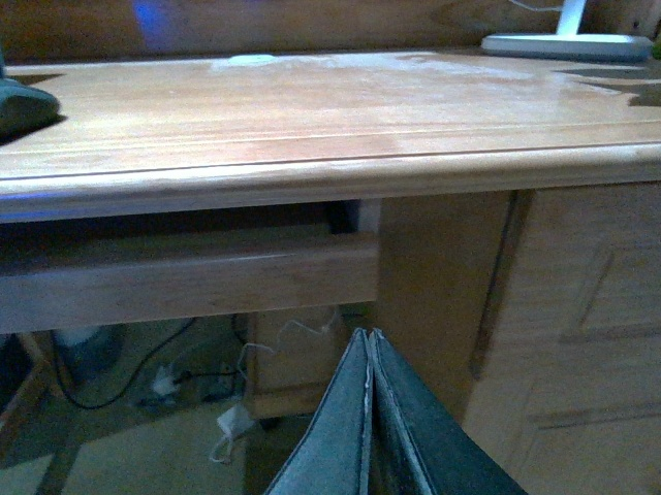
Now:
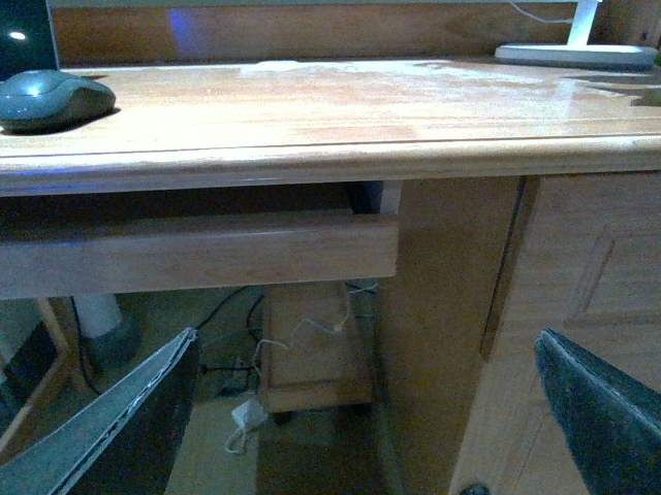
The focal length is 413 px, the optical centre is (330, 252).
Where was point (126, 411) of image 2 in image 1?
on the gripper
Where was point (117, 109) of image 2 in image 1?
[62, 118]
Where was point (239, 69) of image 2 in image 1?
[209, 65]
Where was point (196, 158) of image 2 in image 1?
[143, 181]
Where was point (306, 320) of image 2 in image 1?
[292, 321]
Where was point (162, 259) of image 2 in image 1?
[112, 293]
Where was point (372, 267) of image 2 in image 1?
[350, 294]
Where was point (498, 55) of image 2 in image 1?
[485, 46]
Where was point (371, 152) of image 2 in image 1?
[344, 169]
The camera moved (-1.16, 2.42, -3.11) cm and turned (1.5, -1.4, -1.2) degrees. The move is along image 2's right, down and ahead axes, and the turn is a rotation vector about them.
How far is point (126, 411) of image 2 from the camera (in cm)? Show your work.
In image 1: it moves with the camera, so can't triangulate
Estimated depth ≈ 7.1 cm
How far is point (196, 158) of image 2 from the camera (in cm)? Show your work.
In image 1: (143, 181)
Lens distortion: small
Corrected for the turn = (143, 181) rotated by (-1.5, 1.4, 1.2) degrees = (157, 189)
Shift in x = 157 − 196 = -39 px
Pixels from centre = 157 − 330 = -173 px
Depth = (focal length × move right − pixels from centre × move ahead) ÷ shift = (413 × (-1.16) − (-173) × (-3.11)) ÷ (-39) = (-479.08 − 538.03) ÷ (-39) = -1017.11 ÷ (-39) = 26.1 cm
